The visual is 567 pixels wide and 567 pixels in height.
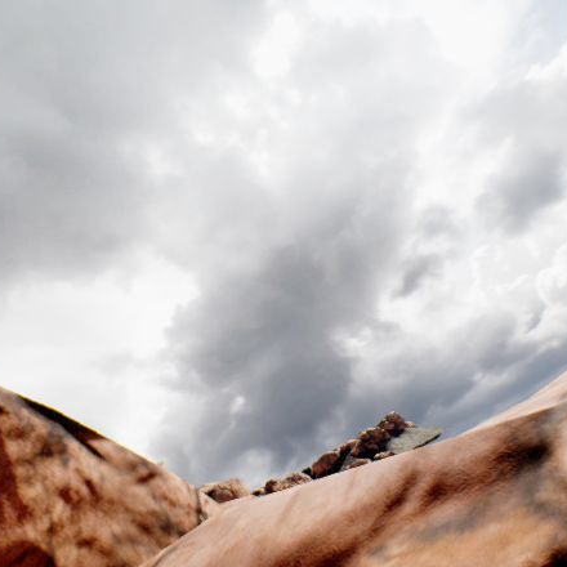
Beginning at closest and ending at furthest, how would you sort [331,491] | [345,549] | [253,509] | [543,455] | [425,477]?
1. [543,455]
2. [345,549]
3. [425,477]
4. [331,491]
5. [253,509]

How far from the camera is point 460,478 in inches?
119

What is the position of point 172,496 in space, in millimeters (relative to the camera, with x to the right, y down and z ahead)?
(-2242, 4336, 8213)

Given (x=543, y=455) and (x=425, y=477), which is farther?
(x=425, y=477)

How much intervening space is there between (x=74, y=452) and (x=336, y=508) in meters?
5.36

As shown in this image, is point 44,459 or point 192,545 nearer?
point 192,545

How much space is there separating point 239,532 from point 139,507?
3.63 m

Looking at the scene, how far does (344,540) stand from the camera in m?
3.21

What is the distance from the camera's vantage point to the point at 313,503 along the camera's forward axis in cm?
409

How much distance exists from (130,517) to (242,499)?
22.4 meters

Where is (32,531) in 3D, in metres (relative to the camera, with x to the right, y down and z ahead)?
(-3.39, 3.38, 5.53)

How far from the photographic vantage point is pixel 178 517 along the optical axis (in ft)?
26.0

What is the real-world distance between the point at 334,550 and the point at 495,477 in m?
1.37

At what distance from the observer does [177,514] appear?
794cm

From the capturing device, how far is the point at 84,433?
7636mm

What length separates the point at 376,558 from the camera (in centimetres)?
279

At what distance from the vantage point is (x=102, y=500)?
22.1 feet

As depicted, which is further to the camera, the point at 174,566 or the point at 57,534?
the point at 57,534

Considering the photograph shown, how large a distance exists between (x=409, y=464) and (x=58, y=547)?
16.6ft

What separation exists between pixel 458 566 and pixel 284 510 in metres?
2.39

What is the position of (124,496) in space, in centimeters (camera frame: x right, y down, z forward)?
(-280, 378, 718)

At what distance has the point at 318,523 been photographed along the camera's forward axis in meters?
3.67

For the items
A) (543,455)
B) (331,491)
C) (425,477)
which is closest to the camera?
(543,455)
